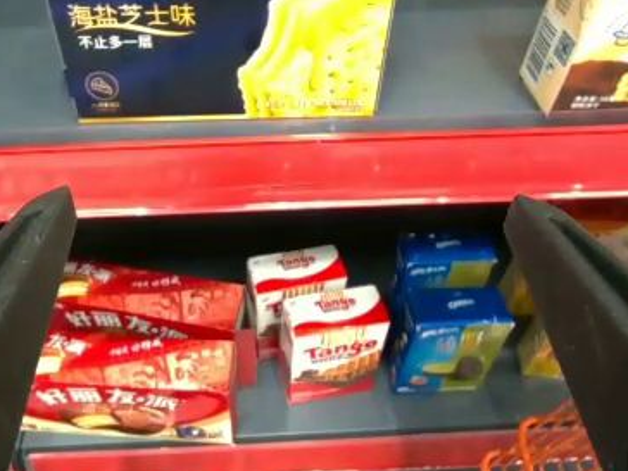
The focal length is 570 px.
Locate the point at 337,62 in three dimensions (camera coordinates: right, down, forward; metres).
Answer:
(0.011, -0.092, 0.301)

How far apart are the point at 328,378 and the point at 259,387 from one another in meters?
0.08

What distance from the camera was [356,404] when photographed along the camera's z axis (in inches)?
23.48

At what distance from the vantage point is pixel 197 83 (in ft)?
0.96

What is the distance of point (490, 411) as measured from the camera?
23.52 inches

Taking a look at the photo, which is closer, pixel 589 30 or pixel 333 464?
pixel 589 30

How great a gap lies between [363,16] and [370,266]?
447mm

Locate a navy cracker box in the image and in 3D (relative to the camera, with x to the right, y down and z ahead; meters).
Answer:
(214, 11), at (-0.048, -0.107, 0.263)

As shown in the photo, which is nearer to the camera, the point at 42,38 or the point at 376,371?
the point at 42,38

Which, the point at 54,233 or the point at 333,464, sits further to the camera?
the point at 333,464

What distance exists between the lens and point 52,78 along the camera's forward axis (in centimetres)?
32.2

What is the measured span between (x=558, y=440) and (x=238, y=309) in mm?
309

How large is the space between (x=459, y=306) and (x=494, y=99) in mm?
243

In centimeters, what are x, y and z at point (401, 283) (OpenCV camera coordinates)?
(8.5, 4.8, 58.2)

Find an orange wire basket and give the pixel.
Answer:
(570, 468)

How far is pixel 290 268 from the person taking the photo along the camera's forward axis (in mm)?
555

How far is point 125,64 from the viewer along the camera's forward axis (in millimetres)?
275

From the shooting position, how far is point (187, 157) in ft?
1.01

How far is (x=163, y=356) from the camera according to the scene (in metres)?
0.51
